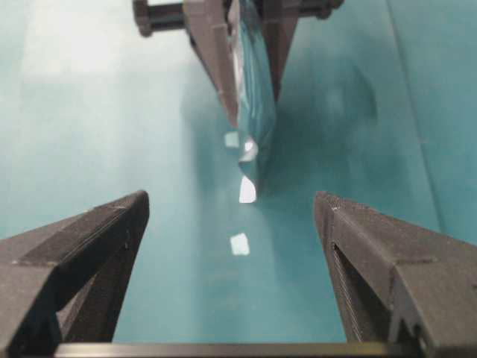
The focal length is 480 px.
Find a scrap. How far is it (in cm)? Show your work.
Location: (238, 243)
Opposite edges: (237, 234), (241, 255)
Apparent size = √((241 - 237)² + (255 - 234)²) = 21 px
Real size ≈ 1.0 cm
Distance from the camera = focal length × real size / apparent size = 480 × 1.0 / 21 = 22.9 cm
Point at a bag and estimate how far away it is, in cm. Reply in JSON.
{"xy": [253, 89], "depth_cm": 14.3}
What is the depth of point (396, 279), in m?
0.086
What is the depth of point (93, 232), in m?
0.105
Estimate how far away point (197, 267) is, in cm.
22.5
